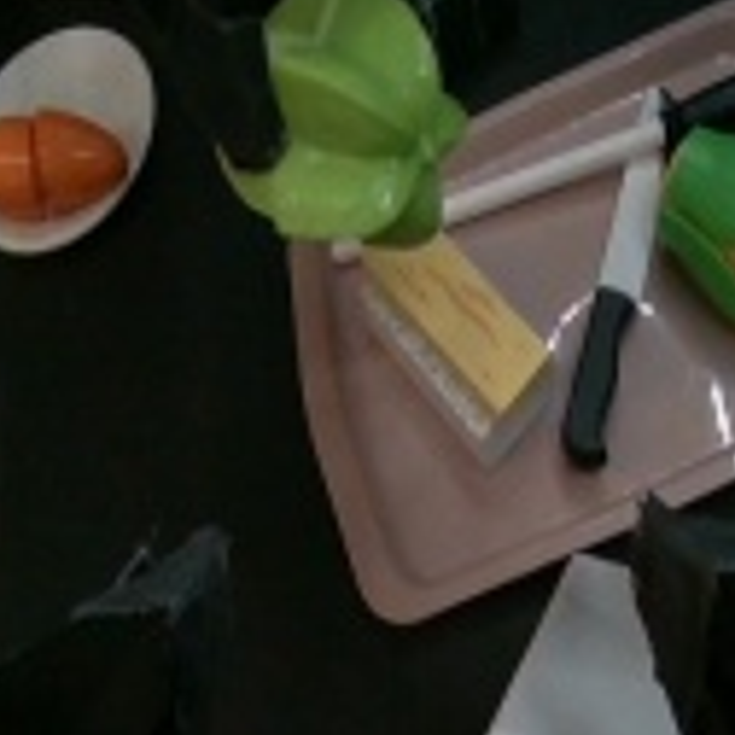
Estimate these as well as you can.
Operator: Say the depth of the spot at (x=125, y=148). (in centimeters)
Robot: Approximately 43.6 cm.
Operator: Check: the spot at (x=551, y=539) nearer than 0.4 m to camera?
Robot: Yes.
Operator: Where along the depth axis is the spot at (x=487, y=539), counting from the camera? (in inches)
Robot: Approximately 13.0 in.
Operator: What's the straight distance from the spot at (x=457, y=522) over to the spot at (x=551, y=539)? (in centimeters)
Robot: Approximately 3.5 cm.
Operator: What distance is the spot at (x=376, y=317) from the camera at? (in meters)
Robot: Approximately 0.359 m.
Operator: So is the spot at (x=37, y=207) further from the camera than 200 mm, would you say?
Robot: Yes.
